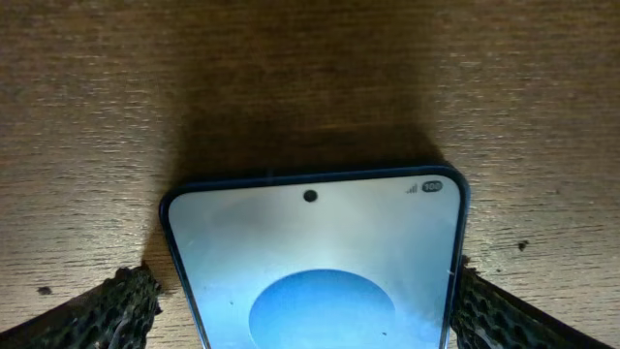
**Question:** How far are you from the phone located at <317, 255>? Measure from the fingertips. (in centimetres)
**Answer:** About 1.7 cm straight-line.

